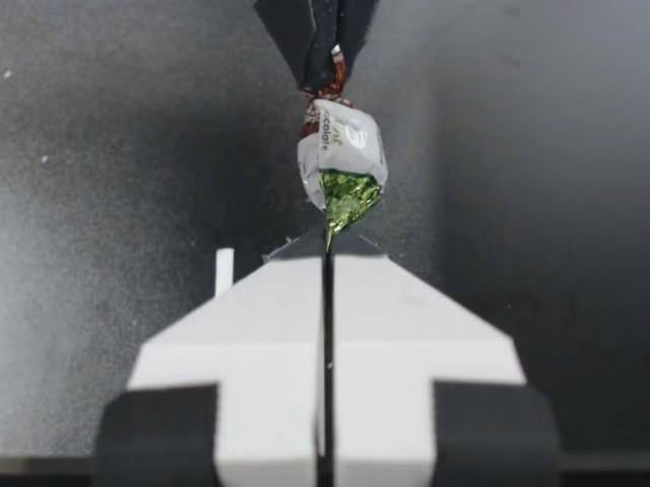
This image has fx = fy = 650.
Operator: Is distance camera to the point at x=368, y=219 smaller than 20 cm?
Robot: No
Operator: Is distance camera to the point at x=94, y=43 smaller than 20 cm?
Robot: No
Operator: Is distance camera to the point at x=639, y=103 smaller than 100 cm?
Robot: Yes
Operator: Is distance camera to the point at x=594, y=346 smaller than 21 cm?
Robot: No
Operator: Is distance camera to the point at x=604, y=167 smaller than 20 cm?
Robot: No
Operator: Is distance camera to the point at x=89, y=367 smaller than 66 cm?
Robot: Yes
Operator: From where this photo was taken, how far away is the point at x=70, y=189 (cm)? A rough figure will do.
Robot: 36
Operator: how far between the point at x=94, y=43 and the point at x=70, y=189
Measure in cm. A rough figure will do.
Robot: 10
